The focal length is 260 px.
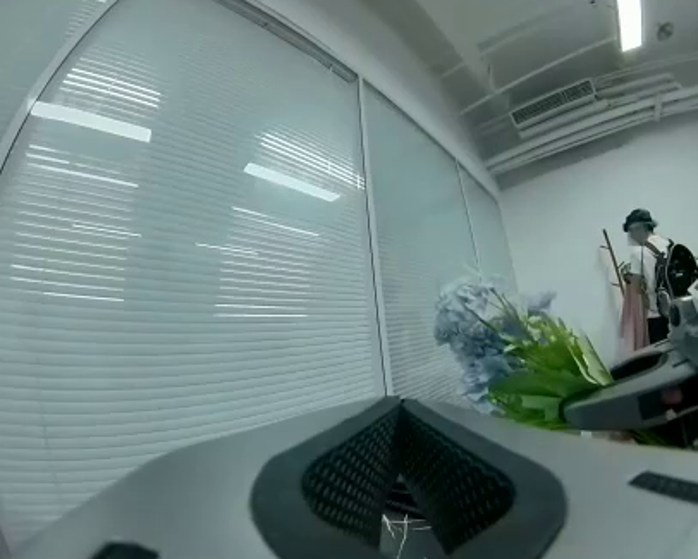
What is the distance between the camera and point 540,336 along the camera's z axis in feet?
0.583

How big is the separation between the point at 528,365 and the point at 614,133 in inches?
134.15

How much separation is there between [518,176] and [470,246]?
171.5cm

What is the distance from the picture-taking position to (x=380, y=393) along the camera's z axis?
0.856 m

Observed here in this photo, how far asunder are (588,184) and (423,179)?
2126 millimetres

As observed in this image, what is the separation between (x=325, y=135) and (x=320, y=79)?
0.316 metres

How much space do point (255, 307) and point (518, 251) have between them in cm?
262.5

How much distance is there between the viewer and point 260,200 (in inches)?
28.02

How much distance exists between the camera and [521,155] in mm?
2168

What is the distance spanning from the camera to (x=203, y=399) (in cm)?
52.2

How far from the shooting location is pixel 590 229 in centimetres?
185.5

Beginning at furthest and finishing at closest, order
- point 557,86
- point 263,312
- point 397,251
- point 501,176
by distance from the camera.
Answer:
point 501,176 > point 557,86 > point 397,251 > point 263,312

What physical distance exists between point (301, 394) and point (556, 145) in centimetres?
299.5

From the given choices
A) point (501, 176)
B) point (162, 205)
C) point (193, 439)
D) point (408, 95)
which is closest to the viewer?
point (193, 439)

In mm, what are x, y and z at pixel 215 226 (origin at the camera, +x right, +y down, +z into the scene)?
(-332, -129, 619)

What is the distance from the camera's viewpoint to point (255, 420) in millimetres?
584

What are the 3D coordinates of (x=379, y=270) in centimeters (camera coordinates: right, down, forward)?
(11.1, -3.2, 96.1)

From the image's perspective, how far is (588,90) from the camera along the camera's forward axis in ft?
4.360

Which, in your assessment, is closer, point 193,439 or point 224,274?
point 193,439

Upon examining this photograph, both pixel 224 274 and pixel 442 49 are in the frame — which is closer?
pixel 224 274

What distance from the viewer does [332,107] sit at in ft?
3.233

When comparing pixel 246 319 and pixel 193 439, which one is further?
pixel 246 319

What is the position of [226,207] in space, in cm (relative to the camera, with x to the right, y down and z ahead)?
(-32.0, -18.3, 64.3)
